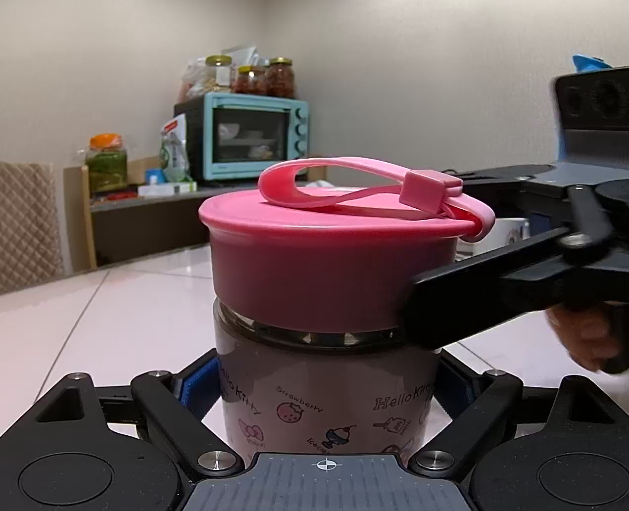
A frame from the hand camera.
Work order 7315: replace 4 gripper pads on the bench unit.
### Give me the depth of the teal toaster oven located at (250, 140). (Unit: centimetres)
Its depth is about 124.8 cm.

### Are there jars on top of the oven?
Yes, there are.

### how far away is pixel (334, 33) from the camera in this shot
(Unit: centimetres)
Depth: 121.2 cm.

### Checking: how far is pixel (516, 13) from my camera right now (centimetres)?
77.9 cm, roughly.

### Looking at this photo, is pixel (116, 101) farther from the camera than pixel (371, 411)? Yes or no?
yes

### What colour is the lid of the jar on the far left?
Orange

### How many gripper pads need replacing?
The work order calls for 4 gripper pads to be replaced.

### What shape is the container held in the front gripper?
Cylindrical

